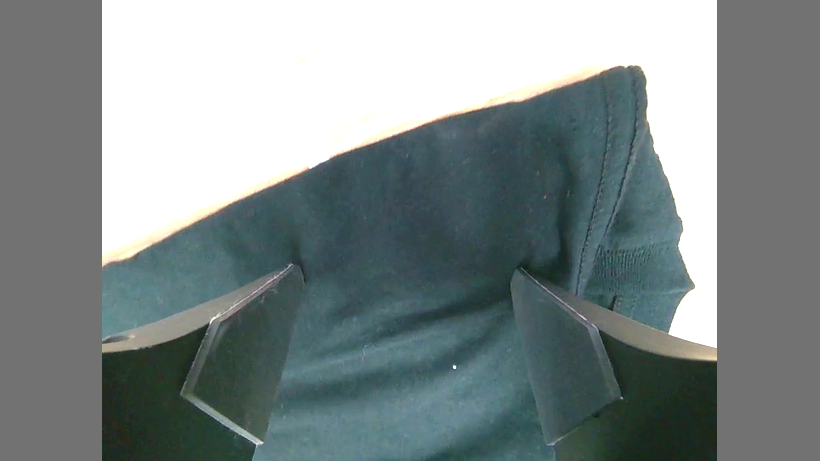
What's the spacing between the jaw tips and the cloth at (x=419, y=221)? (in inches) 1.0
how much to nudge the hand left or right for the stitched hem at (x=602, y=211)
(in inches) right 2.7
